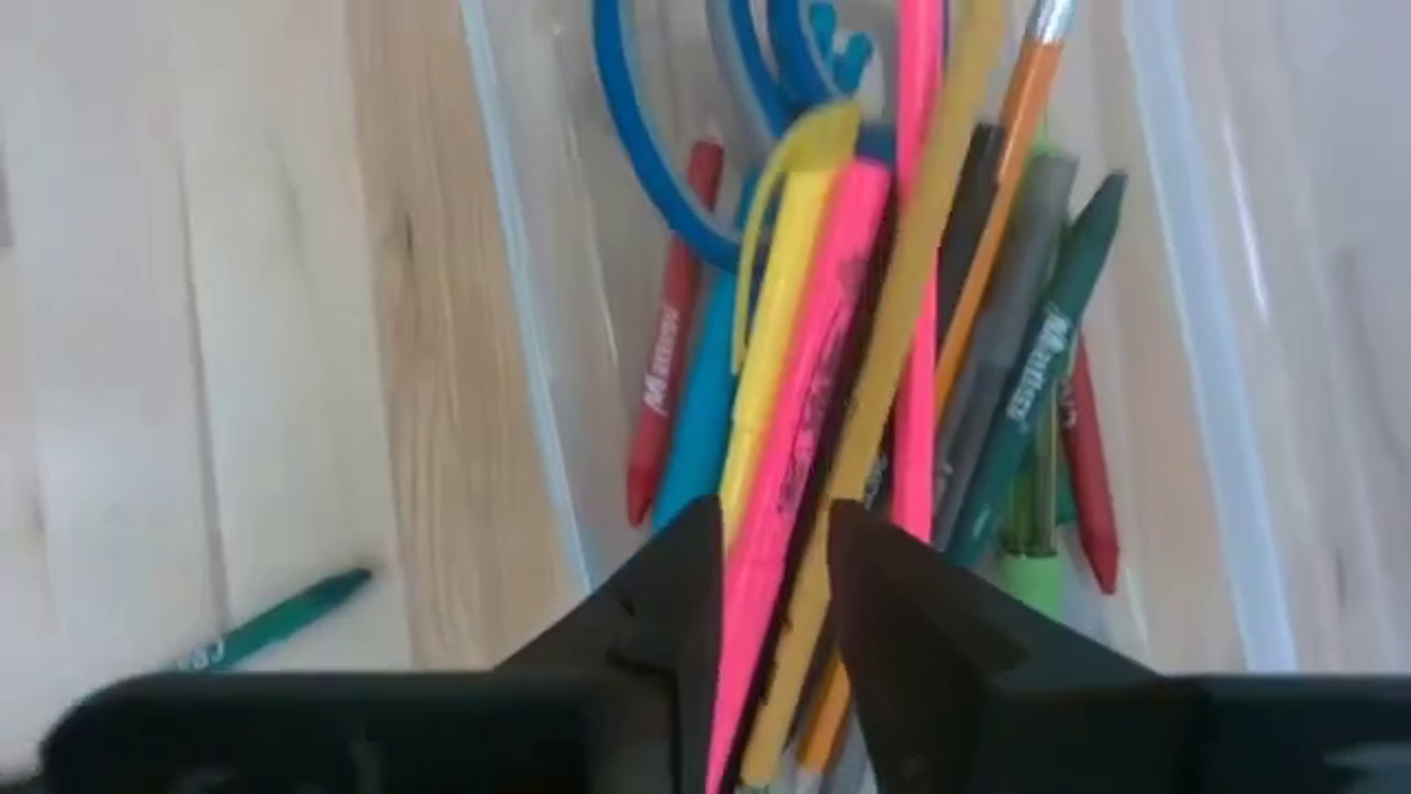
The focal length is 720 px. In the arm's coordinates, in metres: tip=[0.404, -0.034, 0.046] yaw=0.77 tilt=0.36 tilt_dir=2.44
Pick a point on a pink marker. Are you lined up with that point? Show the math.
Pink marker: pixel (801, 420)
Going straight down, the gripper lands at: (770, 502)
Offset right in the picture ~ 0.005 m
Offset up in the picture ~ 0.016 m
Picture right, in the arm's axes = (cos(yaw), sin(yaw)) = (cos(0.77), sin(0.77)) = (0.718, 0.696)
Picture up, in the arm's axes = (-sin(yaw), cos(yaw)) = (-0.696, 0.718)
Move = offset right * picture right + offset up * picture up = 0.005 * (0.718, 0.696) + 0.016 * (-0.696, 0.718) = (-0.008, 0.015) m
Goal = tip + move = (0.404, -0.034) + (-0.008, 0.015) = (0.396, -0.019) m
Length of the move = sqrt((-0.008)**2 + 0.015**2) = 0.017 m
Lined up (within 0.02 m)? 0.017 < 0.02, so yes
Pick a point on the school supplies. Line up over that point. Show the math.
School supplies: pixel (949, 331)
Going straight down, the gripper lands at: (770, 502)
Offset right in the picture ~ 0.034 m
Offset up in the picture ~ 0.032 m
Picture right, in the arm's axes = (cos(yaw), sin(yaw)) = (cos(0.77), sin(0.77)) = (0.718, 0.696)
Picture up, in the arm's axes = (-sin(yaw), cos(yaw)) = (-0.696, 0.718)
Move = offset right * picture right + offset up * picture up = 0.034 * (0.718, 0.696) + 0.032 * (-0.696, 0.718) = (0.002, 0.047) m
Goal = tip + move = (0.404, -0.034) + (0.002, 0.047) = (0.406, 0.013) m
Length of the move = sqrt(0.002**2 + 0.047**2) = 0.047 m
Lined up before moving (within 0.02 m)? 0.047 >= 0.02, so no
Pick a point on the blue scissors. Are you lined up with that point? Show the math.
Blue scissors: pixel (737, 84)
Going straight down, the gripper lands at: (770, 502)
Offset right in the picture ~ -0.006 m
Offset up in the picture ~ 0.084 m
Picture right, in the arm's axes = (cos(yaw), sin(yaw)) = (cos(0.77), sin(0.77)) = (0.718, 0.696)
Picture up, in the arm's axes = (-sin(yaw), cos(yaw)) = (-0.696, 0.718)
Move = offset right * picture right + offset up * picture up = -0.006 * (0.718, 0.696) + 0.084 * (-0.696, 0.718) = (-0.063, 0.056) m
Goal = tip + move = (0.404, -0.034) + (-0.063, 0.056) = (0.341, 0.022) m
Length of the move = sqrt((-0.063)**2 + 0.056**2) = 0.084 m
Lined up (within 0.02 m)? 0.084 >= 0.02, so no
